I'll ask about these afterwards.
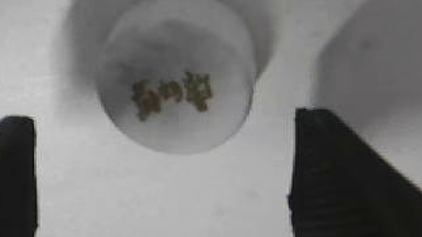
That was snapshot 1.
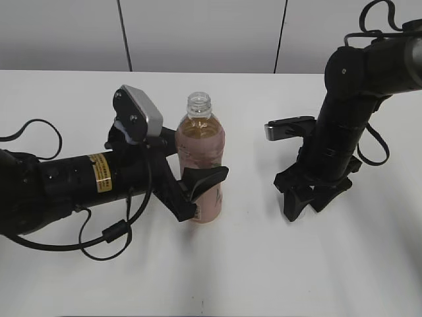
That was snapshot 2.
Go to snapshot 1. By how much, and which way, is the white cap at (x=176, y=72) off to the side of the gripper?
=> 0.2cm right
